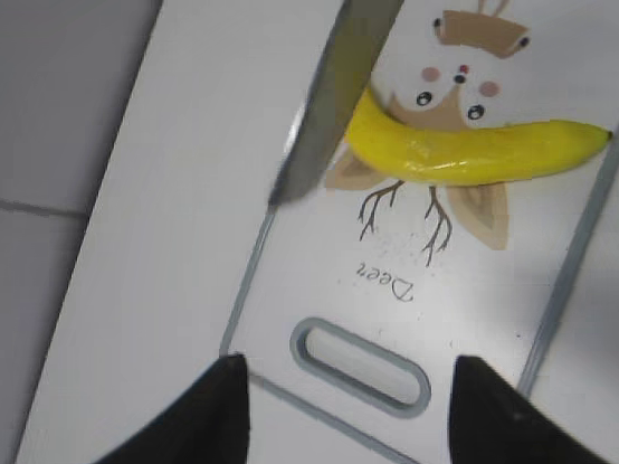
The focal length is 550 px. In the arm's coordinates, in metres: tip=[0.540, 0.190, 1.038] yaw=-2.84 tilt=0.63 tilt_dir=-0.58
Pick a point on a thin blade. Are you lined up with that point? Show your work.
Thin blade: pixel (326, 131)
Going straight down, the gripper lands at: (509, 345)
Gap right in the image ≈ -0.128 m
Gap up in the image ≈ 0.156 m
Image right, in the arm's axes = (cos(yaw), sin(yaw)) = (cos(-2.84), sin(-2.84)) = (-0.955, -0.297)
Image up, in the arm's axes = (-sin(yaw), cos(yaw)) = (0.297, -0.955)
Move = gap right × image right + gap up × image up = -0.128 × (-0.955, -0.297) + 0.156 × (0.297, -0.955) = (0.169, -0.111) m
Target = tip + move = (0.540, 0.190) + (0.169, -0.111) = (0.709, 0.079) m
Length of the move = √(0.169² + (-0.111)²) = 0.202 m
Lined up (within 0.02 m)? 0.202 ≥ 0.02, so no
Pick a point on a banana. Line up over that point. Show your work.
Banana: pixel (473, 157)
Going straight down, the gripper lands at: (509, 345)
Gap right in the image ≈ -0.014 m
Gap up in the image ≈ 0.116 m
Image right, in the arm's axes = (cos(yaw), sin(yaw)) = (cos(-2.84), sin(-2.84)) = (-0.955, -0.297)
Image up, in the arm's axes = (-sin(yaw), cos(yaw)) = (0.297, -0.955)
Move = gap right × image right + gap up × image up = -0.014 × (-0.955, -0.297) + 0.116 × (0.297, -0.955) = (0.048, -0.107) m
Target = tip + move = (0.540, 0.190) + (0.048, -0.107) = (0.588, 0.083) m
Length of the move = √(0.048² + (-0.107)²) = 0.117 m
Already lined up (within 0.02 m)? 0.117 ≥ 0.02, so no
